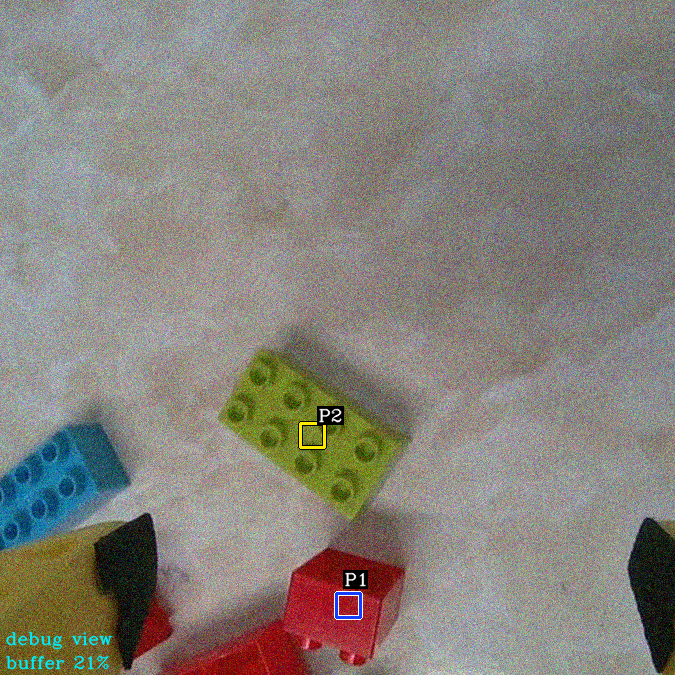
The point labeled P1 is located 3.9 in from the end effector's fingertips.
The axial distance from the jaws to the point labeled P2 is 3.8 in.
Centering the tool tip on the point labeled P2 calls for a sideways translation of 1.0 in left.
